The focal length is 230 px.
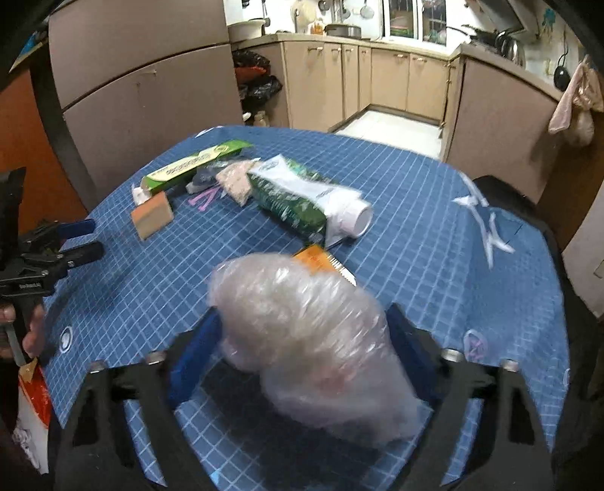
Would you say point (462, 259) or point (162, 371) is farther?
point (462, 259)

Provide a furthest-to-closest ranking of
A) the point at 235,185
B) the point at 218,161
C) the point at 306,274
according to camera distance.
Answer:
the point at 218,161 → the point at 235,185 → the point at 306,274

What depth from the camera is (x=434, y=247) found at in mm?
197

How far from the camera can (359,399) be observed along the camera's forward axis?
0.085 m

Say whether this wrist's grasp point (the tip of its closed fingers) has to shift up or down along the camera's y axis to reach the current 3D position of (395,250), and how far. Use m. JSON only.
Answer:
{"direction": "up", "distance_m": 0.036}

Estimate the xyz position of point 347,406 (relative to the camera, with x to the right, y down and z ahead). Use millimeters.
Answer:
(19, 68, 83)

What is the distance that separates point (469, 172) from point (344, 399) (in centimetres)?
104.3

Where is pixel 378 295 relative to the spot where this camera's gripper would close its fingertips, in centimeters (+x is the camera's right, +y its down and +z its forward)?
(5.6, -0.1, 4.2)

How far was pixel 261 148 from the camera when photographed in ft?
1.163

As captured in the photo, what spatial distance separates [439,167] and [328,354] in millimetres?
332

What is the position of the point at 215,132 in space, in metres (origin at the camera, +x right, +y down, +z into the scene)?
(-0.206, -0.272, 0.458)

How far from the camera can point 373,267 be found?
0.617ft

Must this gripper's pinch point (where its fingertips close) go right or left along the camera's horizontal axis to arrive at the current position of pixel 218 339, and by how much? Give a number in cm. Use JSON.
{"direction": "left", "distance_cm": 4.2}

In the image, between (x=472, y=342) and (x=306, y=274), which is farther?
(x=472, y=342)

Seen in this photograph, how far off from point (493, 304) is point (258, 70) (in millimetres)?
1204

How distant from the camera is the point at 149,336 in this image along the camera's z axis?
0.155 metres

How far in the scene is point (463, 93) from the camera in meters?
0.571

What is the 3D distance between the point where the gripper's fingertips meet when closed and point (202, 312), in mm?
94

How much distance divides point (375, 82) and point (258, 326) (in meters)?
2.599

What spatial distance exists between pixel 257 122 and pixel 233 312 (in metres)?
1.174

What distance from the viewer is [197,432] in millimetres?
108

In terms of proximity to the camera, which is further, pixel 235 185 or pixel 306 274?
pixel 235 185

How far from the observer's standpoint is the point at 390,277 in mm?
181

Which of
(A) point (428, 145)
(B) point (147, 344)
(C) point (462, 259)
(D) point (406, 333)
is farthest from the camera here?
(A) point (428, 145)

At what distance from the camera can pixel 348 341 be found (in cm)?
8.9

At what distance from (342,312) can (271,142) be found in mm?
353

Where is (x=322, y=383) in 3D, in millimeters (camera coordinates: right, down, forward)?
(7, 56, 86)
